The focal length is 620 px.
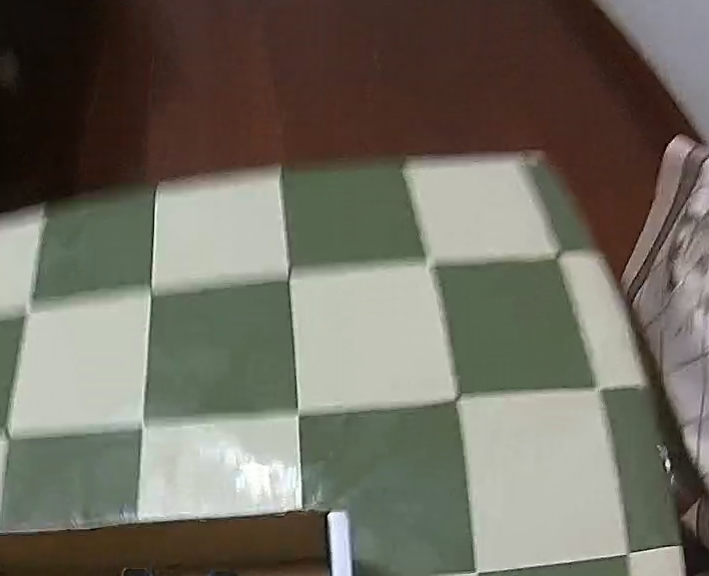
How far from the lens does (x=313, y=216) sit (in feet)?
1.166

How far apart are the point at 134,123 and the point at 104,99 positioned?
130 millimetres

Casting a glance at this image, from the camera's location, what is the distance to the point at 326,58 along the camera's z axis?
121.0 centimetres

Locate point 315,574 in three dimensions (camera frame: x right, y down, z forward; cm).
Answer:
(-1.3, 11.9, 24.0)

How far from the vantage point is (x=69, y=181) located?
1.033 m

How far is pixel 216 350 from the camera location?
306 mm

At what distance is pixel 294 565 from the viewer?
24.2cm

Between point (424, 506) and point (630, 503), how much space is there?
103 mm

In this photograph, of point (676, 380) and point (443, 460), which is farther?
point (676, 380)

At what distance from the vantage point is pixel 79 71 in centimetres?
125.1

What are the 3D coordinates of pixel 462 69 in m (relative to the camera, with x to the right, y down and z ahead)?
(0.236, -0.442, 1.189)

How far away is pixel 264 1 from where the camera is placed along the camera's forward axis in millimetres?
1368

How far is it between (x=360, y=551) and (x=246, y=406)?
0.288 ft

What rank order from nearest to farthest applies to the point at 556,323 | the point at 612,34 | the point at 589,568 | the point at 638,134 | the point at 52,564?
the point at 52,564, the point at 589,568, the point at 556,323, the point at 638,134, the point at 612,34

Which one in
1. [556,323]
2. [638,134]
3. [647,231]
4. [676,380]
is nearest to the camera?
[556,323]

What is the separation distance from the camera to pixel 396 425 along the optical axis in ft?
0.925

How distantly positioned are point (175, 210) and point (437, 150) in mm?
754

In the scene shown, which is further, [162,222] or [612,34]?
[612,34]

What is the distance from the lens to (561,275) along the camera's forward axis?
332 millimetres

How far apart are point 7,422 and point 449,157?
879 mm

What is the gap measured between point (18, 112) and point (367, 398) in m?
1.224

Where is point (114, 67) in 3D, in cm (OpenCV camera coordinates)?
(-48.8, -51.1, 124.3)
